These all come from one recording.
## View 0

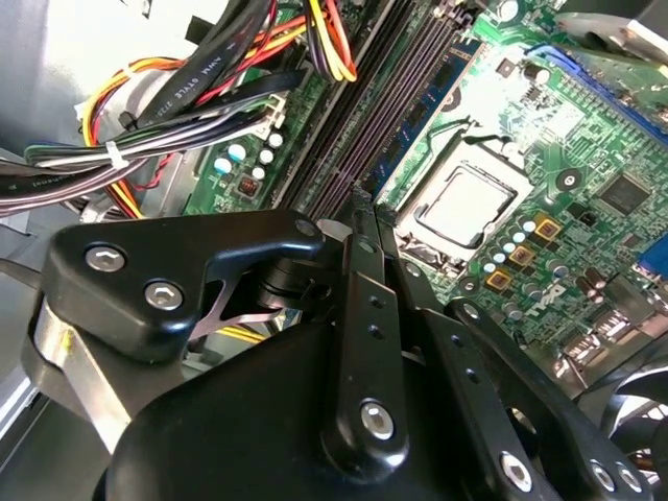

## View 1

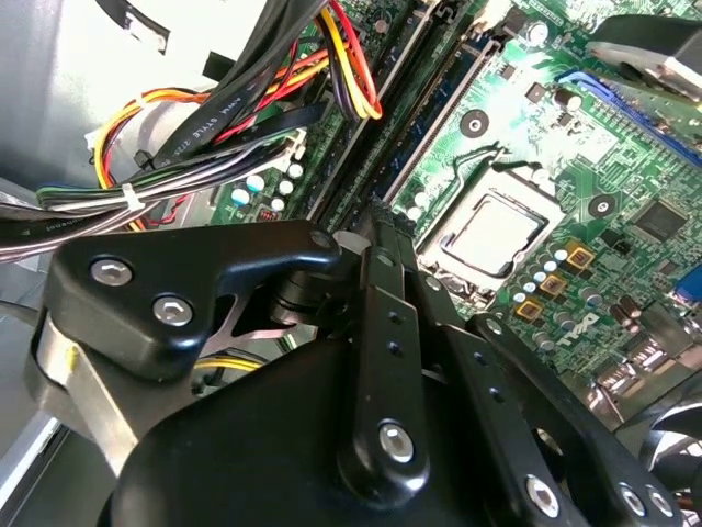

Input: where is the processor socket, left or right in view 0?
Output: right
